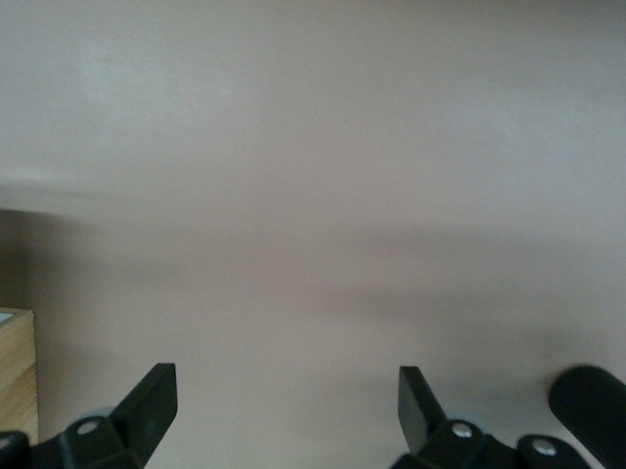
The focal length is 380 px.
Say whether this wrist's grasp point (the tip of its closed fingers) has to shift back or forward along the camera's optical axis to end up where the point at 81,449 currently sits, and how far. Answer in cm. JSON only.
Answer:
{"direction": "back", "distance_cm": 6.7}

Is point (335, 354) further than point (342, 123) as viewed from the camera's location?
Yes

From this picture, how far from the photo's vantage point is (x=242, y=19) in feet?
1.353

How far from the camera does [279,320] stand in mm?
491

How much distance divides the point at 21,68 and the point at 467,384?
2.205 feet

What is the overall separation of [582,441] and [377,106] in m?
0.484

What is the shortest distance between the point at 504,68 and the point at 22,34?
537 mm

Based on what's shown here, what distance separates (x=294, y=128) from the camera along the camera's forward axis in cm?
44.0

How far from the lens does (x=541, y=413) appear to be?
0.536 metres

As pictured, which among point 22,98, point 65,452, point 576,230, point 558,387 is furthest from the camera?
point 558,387

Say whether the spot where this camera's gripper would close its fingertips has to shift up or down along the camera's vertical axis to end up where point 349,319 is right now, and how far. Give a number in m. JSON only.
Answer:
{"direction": "down", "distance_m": 0.049}

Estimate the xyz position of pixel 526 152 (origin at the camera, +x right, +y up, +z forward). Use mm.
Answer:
(256, 101, 455)

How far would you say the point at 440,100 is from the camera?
1.437 ft

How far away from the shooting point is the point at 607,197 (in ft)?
1.544

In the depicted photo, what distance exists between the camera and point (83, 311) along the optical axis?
0.479 meters

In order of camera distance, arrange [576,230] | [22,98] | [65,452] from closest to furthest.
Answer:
[65,452], [22,98], [576,230]

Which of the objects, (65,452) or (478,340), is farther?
(478,340)

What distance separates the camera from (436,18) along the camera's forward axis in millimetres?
419

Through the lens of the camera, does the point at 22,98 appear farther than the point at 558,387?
No

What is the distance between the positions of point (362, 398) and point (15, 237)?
1.601ft

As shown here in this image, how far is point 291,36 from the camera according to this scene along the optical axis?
0.418 metres

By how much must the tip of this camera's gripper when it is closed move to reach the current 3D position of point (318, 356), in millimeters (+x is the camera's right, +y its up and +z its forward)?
(15, -100, 340)

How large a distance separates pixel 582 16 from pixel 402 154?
0.820 feet

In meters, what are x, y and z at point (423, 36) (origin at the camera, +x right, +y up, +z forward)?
(0.121, 0.224, 0.422)

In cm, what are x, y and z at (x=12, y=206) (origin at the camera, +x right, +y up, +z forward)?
(-36.2, 3.5, 44.8)

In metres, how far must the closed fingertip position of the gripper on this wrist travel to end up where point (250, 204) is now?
0.316

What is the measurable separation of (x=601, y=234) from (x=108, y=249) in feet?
2.041
